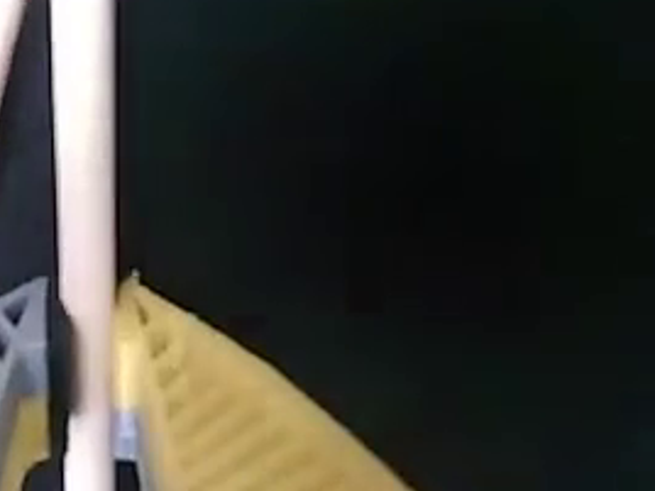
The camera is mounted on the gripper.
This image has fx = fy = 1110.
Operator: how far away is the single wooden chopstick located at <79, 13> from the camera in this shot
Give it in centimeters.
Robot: I'd estimate 10.3 centimeters.
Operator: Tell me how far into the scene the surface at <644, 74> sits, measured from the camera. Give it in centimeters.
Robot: Depth: 11.7 centimeters.
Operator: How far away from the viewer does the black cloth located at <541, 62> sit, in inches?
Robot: It's roughly 4.5 inches from the lens.
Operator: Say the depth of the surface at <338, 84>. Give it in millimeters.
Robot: I'd say 112 millimeters.
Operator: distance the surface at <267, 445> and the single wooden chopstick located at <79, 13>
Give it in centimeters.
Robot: They're about 4.4 centimeters apart.
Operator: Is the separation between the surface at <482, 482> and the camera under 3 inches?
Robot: no
